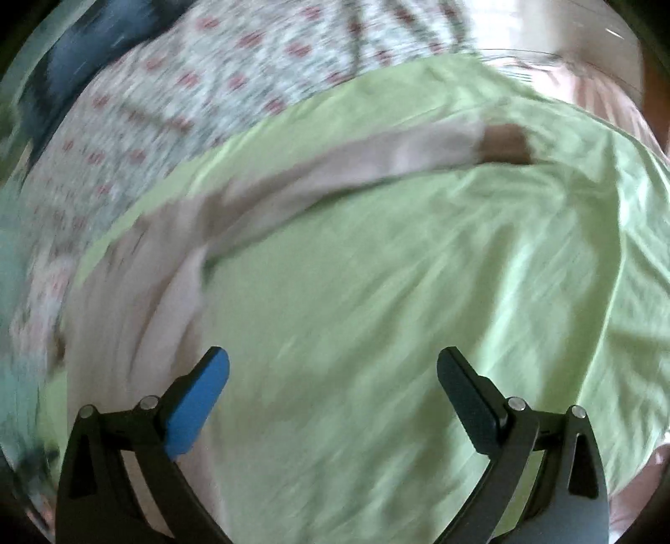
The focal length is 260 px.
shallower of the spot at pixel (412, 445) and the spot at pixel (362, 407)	The spot at pixel (412, 445).
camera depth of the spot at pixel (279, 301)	22.5 centimetres.
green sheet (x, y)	(418, 313)
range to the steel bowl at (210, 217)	Not in the image.
